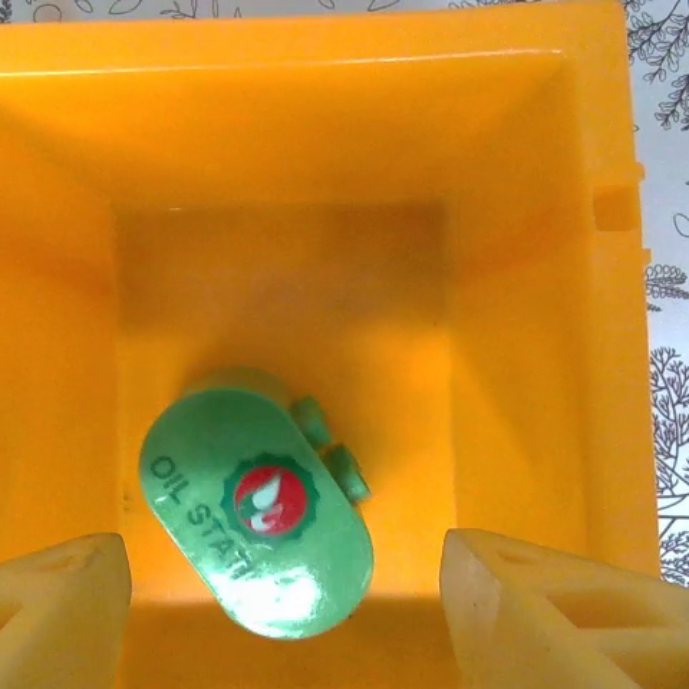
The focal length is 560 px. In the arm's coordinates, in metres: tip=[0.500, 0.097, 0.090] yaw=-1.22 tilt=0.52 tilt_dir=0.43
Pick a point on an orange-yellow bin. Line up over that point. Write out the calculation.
Orange-yellow bin: pixel (17, 287)
Going straight down, the gripper lands at: (288, 527)
Offset right in the image ~ -0.054 m
Offset up in the image ~ 0.048 m
Image right, in the arm's axes = (cos(yaw), sin(yaw)) = (cos(-1.22), sin(-1.22)) = (0.344, -0.939)
Image up, in the arm's axes = (-sin(yaw), cos(yaw)) = (0.939, 0.344)
Move = offset right * image right + offset up * image up = -0.054 * (0.344, -0.939) + 0.048 * (0.939, 0.344) = (0.026, 0.067) m
New position = tip + move = (0.500, 0.097) + (0.026, 0.067) = (0.526, 0.164) m
Length of the move = sqrt(0.026**2 + 0.067**2) = 0.072 m
Lined up to begin with (within 0.02 m)? 0.072 >= 0.02, so no
